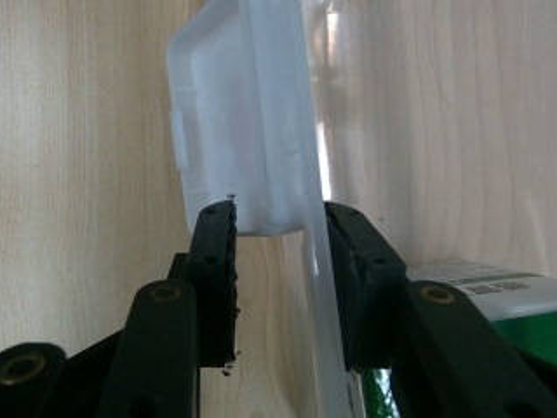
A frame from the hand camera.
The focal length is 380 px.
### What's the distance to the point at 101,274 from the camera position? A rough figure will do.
17 centimetres

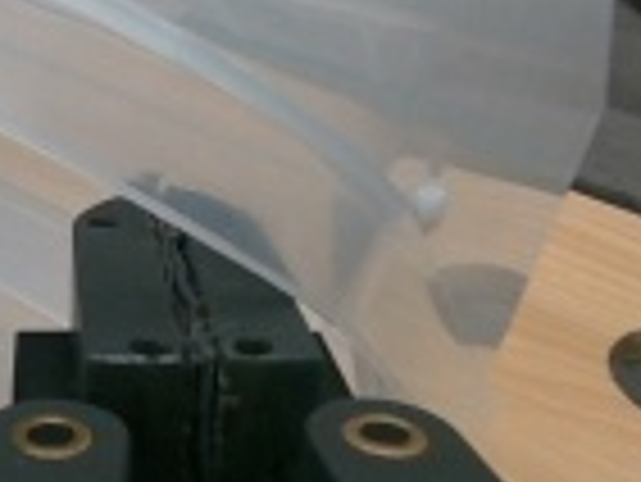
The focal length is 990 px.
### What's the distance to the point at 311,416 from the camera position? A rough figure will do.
8 centimetres

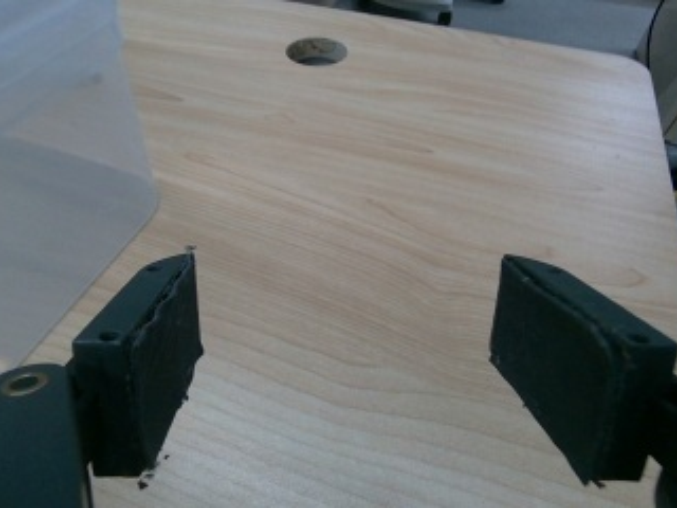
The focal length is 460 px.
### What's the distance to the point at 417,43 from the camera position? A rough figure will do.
39 centimetres

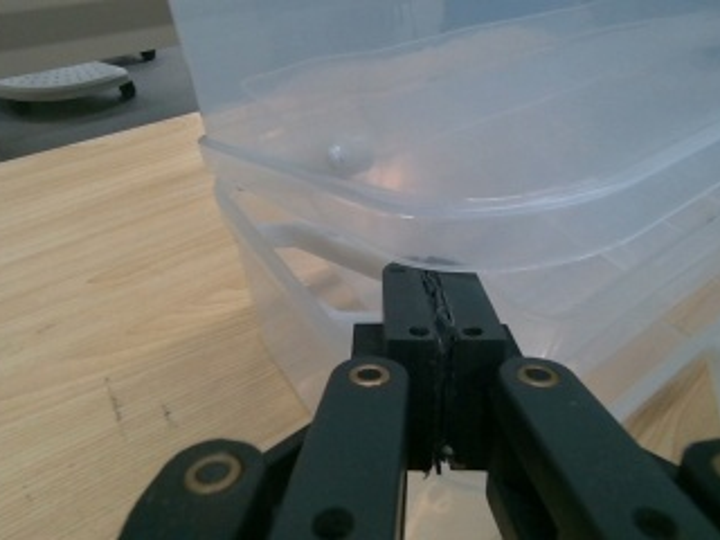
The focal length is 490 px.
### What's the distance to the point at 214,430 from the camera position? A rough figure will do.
24 centimetres

